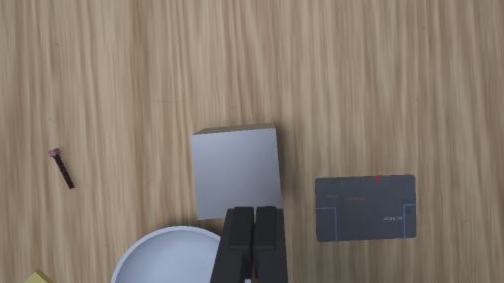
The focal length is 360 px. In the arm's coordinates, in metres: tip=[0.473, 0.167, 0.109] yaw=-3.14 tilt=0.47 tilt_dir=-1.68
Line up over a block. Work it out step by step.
Block: at (235, 168)
Where the gripper would land: (257, 167)
Offset right in the picture ≈ -0.015 m
Offset up in the picture ≈ -0.001 m
Picture right, in the arm's axes = (cos(yaw), sin(yaw)) = (cos(-3.14), sin(-3.14)) = (-1.000, -0.002)
Picture up, in the arm's axes = (-sin(yaw), cos(yaw)) = (0.002, -1.000)
Move = offset right × picture right + offset up × picture up = -0.015 × (-1.000, -0.002) + (-0.001) × (0.002, -1.000) = (0.015, 0.001) m
Goal = tip + move = (0.473, 0.167) + (0.015, 0.001) = (0.488, 0.168) m
Length of the move = √(0.015² + 0.001²) = 0.015 m
Lined up before the move (within 0.02 m)? 0.015 < 0.02, so yes
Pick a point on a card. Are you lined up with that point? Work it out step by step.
Card: at (365, 208)
Where the gripper would land: (257, 167)
Offset right in the picture ≈ 0.091 m
Offset up in the picture ≈ -0.046 m
Picture right, in the arm's axes = (cos(yaw), sin(yaw)) = (cos(-3.14), sin(-3.14)) = (-1.000, -0.002)
Picture up, in the arm's axes = (-sin(yaw), cos(yaw)) = (0.002, -1.000)
Move = offset right × picture right + offset up × picture up = 0.091 × (-1.000, -0.002) + (-0.046) × (0.002, -1.000) = (-0.091, 0.046) m
Goal = tip + move = (0.473, 0.167) + (-0.091, 0.046) = (0.382, 0.213) m
Length of the move = √((-0.091)² + 0.046²) = 0.102 m
Lined up (within 0.02 m)? 0.102 ≥ 0.02, so no
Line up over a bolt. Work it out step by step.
Bolt: at (60, 165)
Where the gripper would land: (257, 167)
Offset right in the picture ≈ -0.157 m
Offset up in the picture ≈ -0.007 m
Picture right, in the arm's axes = (cos(yaw), sin(yaw)) = (cos(-3.14), sin(-3.14)) = (-1.000, -0.002)
Picture up, in the arm's axes = (-sin(yaw), cos(yaw)) = (0.002, -1.000)
Move = offset right × picture right + offset up × picture up = -0.157 × (-1.000, -0.002) + (-0.007) × (0.002, -1.000) = (0.157, 0.007) m
Goal = tip + move = (0.473, 0.167) + (0.157, 0.007) = (0.630, 0.174) m
Length of the move = √(0.157² + 0.007²) = 0.157 m
Lined up before the move (within 0.02 m)? 0.157 ≥ 0.02, so no
